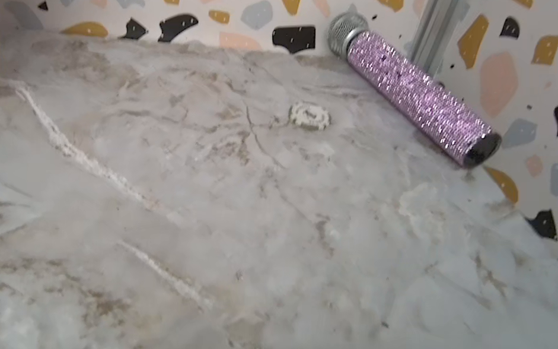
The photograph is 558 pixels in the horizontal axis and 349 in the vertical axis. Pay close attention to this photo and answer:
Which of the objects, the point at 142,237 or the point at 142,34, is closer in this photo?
the point at 142,237

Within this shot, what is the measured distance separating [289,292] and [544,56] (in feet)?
1.09

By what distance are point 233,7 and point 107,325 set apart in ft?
1.26

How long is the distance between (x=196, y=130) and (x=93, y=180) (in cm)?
9.7

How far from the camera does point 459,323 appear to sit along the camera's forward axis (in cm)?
24.9

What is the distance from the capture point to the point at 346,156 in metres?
0.35

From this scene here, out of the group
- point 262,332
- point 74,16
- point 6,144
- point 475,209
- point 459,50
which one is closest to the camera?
point 262,332

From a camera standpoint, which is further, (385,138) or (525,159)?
(525,159)

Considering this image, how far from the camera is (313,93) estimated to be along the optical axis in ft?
1.38

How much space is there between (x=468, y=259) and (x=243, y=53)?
11.78 inches

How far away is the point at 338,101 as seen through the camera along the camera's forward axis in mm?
414

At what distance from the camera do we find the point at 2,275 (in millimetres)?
201

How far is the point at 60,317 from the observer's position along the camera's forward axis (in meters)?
0.19

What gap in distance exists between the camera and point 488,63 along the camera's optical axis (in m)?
0.46

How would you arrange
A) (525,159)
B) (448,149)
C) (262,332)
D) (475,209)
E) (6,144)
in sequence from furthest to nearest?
1. (525,159)
2. (448,149)
3. (475,209)
4. (6,144)
5. (262,332)

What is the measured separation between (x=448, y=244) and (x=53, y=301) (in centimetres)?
25.2

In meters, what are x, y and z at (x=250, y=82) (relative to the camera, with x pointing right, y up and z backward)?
(-0.032, 0.090, -0.412)

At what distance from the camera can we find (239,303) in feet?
0.74

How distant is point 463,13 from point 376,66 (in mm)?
152

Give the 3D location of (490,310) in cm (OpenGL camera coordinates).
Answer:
(12.2, -7.4, -26.0)

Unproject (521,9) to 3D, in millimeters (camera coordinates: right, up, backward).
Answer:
(236, 153, -425)

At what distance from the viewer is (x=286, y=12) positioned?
0.49 metres

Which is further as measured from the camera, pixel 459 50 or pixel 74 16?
pixel 459 50
